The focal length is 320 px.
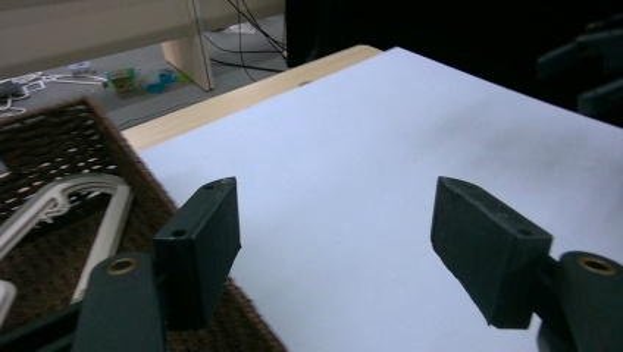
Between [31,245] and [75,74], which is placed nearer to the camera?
[31,245]

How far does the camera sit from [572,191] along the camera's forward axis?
39.4 cm

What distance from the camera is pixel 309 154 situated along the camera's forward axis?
43.0 cm

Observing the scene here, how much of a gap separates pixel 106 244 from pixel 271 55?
80.86 inches

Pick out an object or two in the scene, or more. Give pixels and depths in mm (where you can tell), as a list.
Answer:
- basket [59,140]: 302 mm
- hangers [113,223]

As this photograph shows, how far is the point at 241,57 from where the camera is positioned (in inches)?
81.61

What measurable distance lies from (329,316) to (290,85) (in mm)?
451

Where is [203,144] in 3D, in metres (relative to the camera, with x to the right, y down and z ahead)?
(-0.149, -0.044, 0.440)

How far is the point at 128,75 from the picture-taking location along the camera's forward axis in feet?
5.831

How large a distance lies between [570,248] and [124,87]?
2.061 meters

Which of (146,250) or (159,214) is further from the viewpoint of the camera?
(146,250)

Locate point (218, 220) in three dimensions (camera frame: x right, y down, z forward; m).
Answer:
(-0.025, 0.012, 0.084)

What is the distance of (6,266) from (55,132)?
13.1cm

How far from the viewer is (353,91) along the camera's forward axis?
55.6 centimetres

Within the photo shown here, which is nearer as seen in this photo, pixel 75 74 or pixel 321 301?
pixel 321 301

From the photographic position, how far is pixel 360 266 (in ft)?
1.015

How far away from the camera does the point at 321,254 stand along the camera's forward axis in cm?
31.7

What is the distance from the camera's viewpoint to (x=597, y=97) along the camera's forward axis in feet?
0.948
